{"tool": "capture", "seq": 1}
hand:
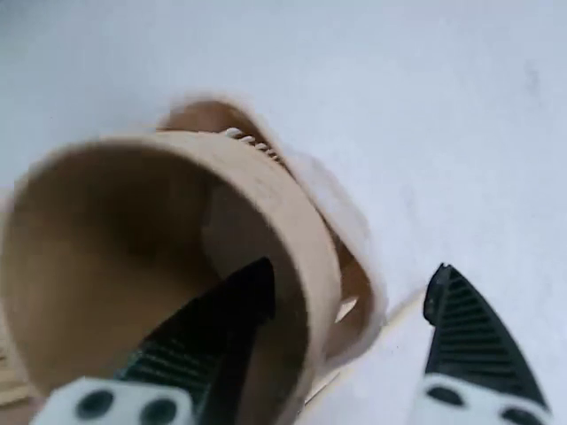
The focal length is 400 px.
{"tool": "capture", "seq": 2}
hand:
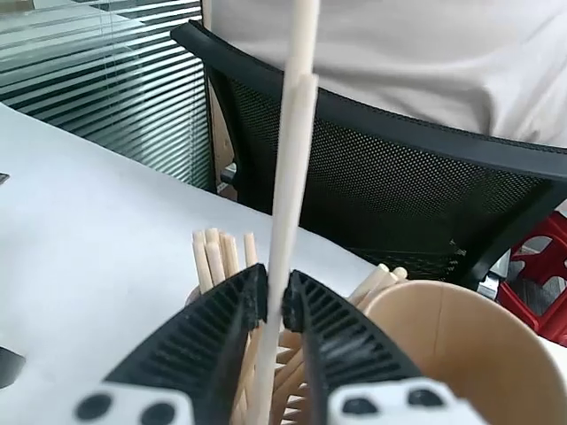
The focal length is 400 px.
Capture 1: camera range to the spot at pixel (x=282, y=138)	27.4 cm
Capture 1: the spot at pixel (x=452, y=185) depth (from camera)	24.9 cm
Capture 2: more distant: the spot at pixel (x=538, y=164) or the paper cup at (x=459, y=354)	The spot at pixel (x=538, y=164)
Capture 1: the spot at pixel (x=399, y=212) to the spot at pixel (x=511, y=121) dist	8.5 cm
